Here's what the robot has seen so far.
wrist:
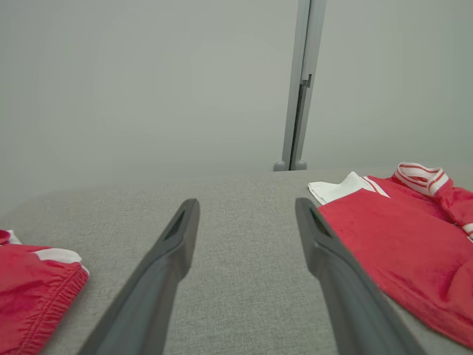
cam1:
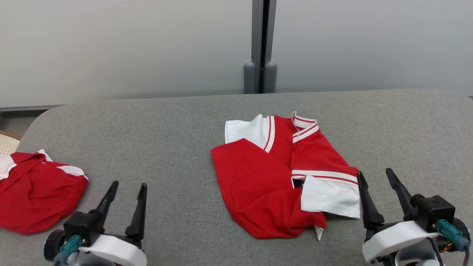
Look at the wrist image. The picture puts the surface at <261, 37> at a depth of 24.7 inches.
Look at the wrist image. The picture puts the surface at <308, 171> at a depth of 18.4 inches.
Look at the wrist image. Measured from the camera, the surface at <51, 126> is 26.3 inches away.
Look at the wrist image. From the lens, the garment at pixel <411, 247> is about 9.1 inches away.
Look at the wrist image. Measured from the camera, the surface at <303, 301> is 8.2 inches away.
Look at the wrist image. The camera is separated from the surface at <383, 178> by 16.8 inches.
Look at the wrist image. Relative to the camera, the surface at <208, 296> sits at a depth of 8.6 inches.
